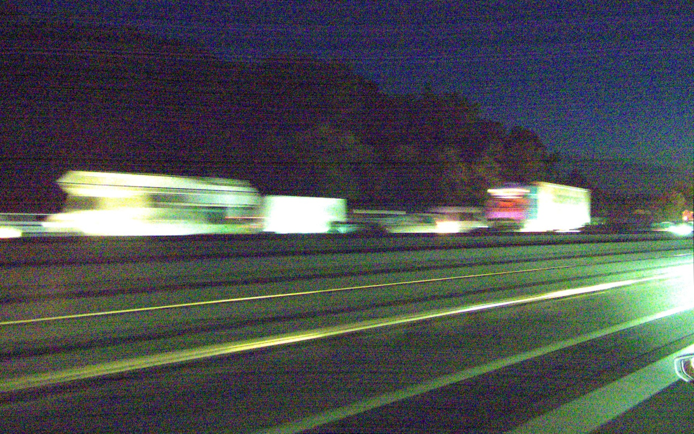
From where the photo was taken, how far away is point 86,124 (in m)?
58.8

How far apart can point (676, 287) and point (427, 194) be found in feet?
220

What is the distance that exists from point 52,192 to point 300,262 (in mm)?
60773

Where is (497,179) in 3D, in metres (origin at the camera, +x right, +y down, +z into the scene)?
(30.90, -8.15, 74.62)

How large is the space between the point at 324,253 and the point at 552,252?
365 cm

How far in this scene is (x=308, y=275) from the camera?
10.1ft

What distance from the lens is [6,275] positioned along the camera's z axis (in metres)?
2.01

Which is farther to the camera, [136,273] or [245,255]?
[245,255]

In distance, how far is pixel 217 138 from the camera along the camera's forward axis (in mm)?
57666

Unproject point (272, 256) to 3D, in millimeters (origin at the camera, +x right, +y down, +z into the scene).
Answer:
(-627, 293, 2902)

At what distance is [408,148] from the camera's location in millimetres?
72799

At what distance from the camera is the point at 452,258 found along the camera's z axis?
388 cm

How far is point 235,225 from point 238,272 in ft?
28.8

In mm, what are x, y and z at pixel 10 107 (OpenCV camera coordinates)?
(-50148, -15987, 52642)

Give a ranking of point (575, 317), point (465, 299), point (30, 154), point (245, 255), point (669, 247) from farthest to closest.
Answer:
1. point (30, 154)
2. point (669, 247)
3. point (575, 317)
4. point (465, 299)
5. point (245, 255)

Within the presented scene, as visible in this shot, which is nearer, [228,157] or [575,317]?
[575,317]

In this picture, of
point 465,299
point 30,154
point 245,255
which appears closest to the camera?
point 245,255

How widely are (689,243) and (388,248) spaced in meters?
8.46

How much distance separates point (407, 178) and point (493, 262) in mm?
72211

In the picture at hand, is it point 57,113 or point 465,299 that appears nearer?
point 465,299

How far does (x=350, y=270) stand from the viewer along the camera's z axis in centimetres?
330

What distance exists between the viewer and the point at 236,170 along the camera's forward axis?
172ft

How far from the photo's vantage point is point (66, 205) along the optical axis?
48034 mm
